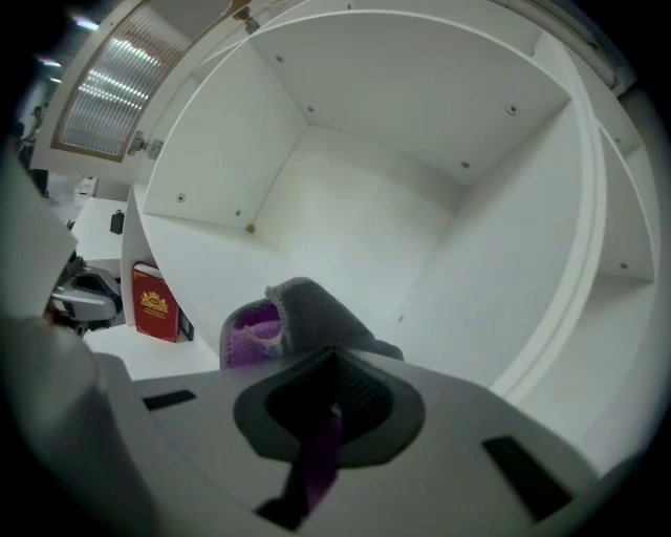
How far away does pixel 258,290 sit from the point where this was shot, in centimetres? Tell me briefly. Answer: Maybe 19.0 centimetres.
How far away does pixel 221,179 sit from the point where this was shot, in centimetres? Tell me briefly. Answer: Maybe 22.9 centimetres.
How far away does pixel 229,214 sit from the point where this was shot, in centimetres? Tell me briefly. Answer: Maybe 28.8 centimetres.
How far away does pixel 371,142 sit from the point where this was shot, in centimetres? Tell me briefly. Answer: Maybe 27.3 centimetres.
How far away does pixel 302,227 sit from the point where this was shot, in centimetres? Tell me briefly. Answer: Maybe 33.4 centimetres.
How far away does pixel 243,138 sit from the point where this was shot, in centimetres? Tell me briefly. Answer: Maybe 21.3 centimetres.
How far is pixel 371,142 from pixel 352,248, in centimetres? Tell me briefly. Answer: Just about 22.8 centimetres.
Estimate the camera's range to pixel 352,248. I need it in centimetres. Tell me briefly. Answer: The depth is 30.8 centimetres.
